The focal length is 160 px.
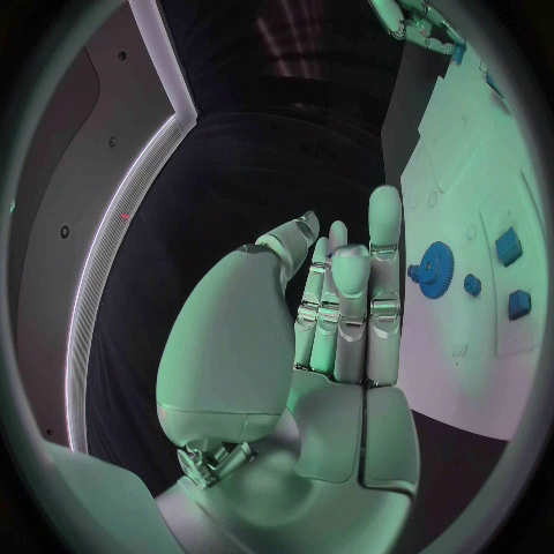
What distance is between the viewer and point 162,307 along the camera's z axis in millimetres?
659

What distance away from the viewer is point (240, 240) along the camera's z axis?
69.5cm

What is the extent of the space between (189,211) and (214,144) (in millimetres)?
523

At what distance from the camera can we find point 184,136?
112.2cm

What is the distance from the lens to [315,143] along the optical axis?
80.6cm

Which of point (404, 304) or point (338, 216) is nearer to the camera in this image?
point (404, 304)

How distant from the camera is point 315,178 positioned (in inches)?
28.84

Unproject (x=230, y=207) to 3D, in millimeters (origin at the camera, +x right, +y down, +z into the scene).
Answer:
(-253, -292, 756)

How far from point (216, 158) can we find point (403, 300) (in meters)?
1.155

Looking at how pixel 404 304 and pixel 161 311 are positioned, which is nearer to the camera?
pixel 404 304

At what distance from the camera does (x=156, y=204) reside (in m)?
0.874

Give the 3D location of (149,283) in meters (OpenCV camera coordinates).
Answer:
(-0.729, 0.025, 0.702)

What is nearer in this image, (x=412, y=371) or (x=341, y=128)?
(x=412, y=371)

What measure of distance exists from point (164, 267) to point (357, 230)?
97.9cm

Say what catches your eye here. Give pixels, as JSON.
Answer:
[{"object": "gear", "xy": [434, 269]}]

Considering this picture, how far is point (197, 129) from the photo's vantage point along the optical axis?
111.3cm

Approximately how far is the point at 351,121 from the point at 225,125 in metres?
0.988

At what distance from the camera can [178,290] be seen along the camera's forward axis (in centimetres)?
67.3
